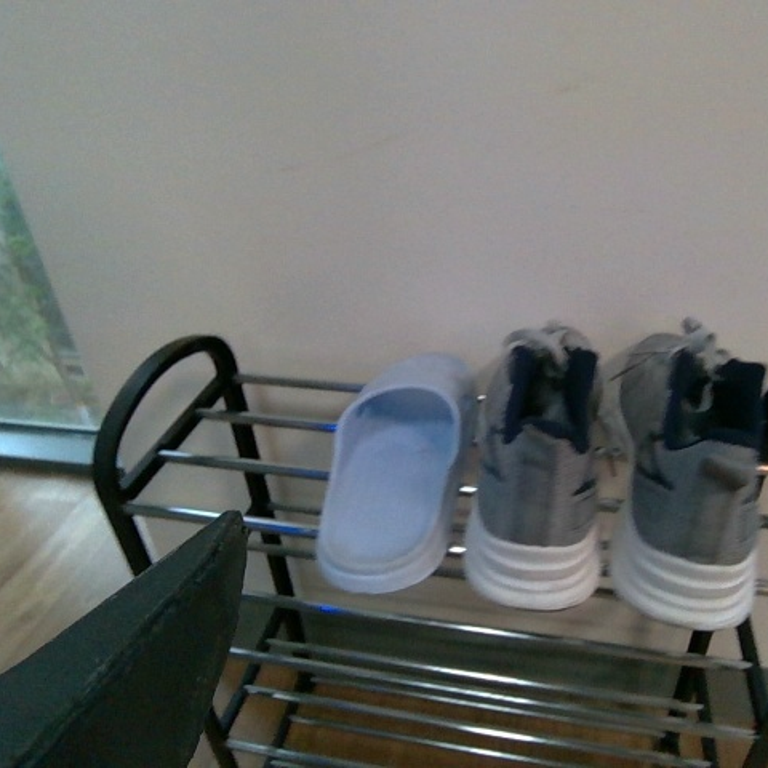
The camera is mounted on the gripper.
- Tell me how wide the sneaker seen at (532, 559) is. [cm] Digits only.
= 6.7
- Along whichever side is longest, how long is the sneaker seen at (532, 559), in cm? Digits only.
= 18.5
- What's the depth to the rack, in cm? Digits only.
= 85.6
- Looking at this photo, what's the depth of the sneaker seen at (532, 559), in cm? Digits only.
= 37.1
